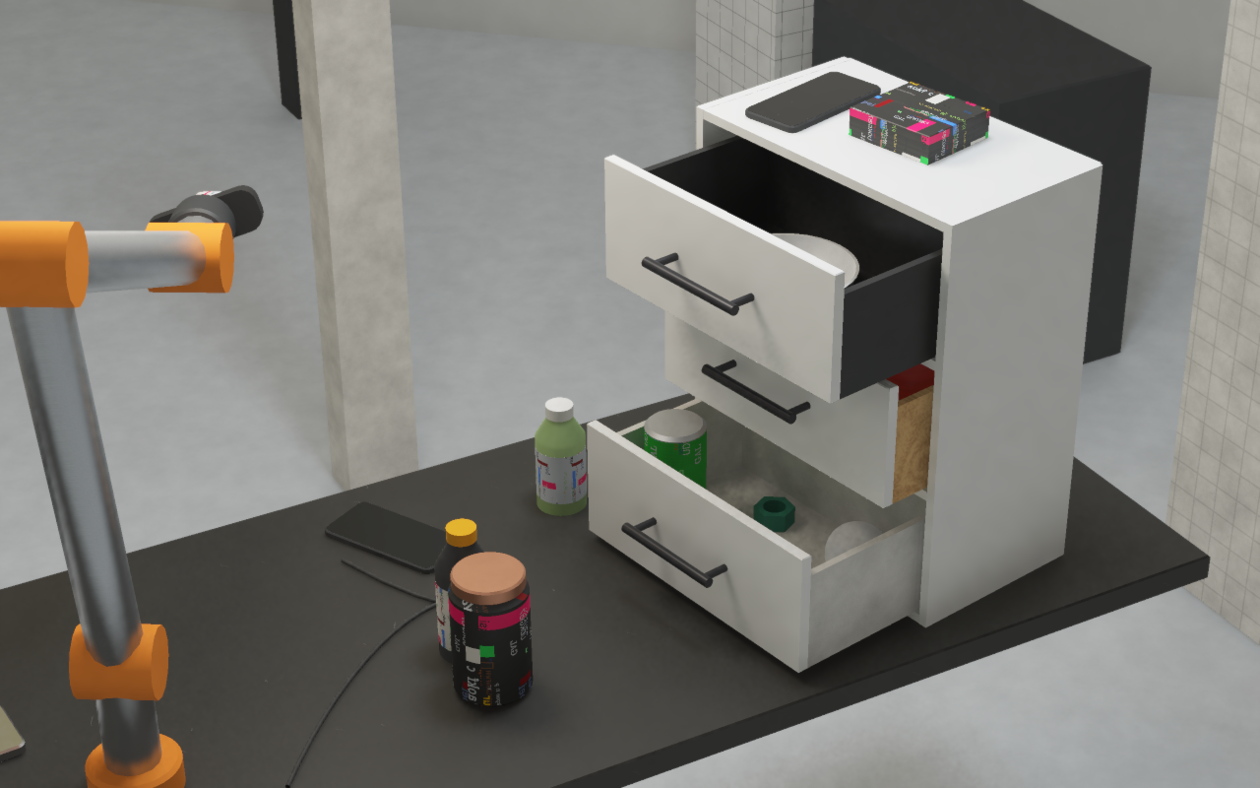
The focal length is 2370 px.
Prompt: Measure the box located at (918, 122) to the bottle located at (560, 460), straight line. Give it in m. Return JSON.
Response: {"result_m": 0.55}

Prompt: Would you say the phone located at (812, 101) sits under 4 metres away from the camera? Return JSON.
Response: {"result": true}

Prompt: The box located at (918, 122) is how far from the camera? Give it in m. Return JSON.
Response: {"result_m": 2.29}

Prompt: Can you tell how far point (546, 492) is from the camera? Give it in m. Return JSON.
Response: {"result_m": 2.57}

